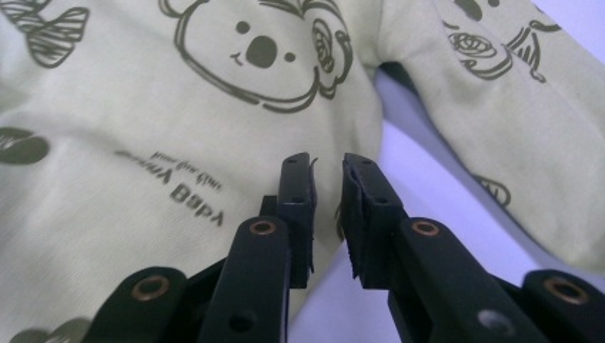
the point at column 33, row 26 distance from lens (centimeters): 12
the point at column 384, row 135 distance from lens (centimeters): 11
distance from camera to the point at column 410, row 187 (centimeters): 13
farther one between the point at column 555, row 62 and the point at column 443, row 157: point at column 555, row 62
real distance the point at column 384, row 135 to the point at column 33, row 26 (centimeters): 14
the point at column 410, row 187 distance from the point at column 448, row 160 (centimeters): 2
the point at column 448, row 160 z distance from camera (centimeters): 13
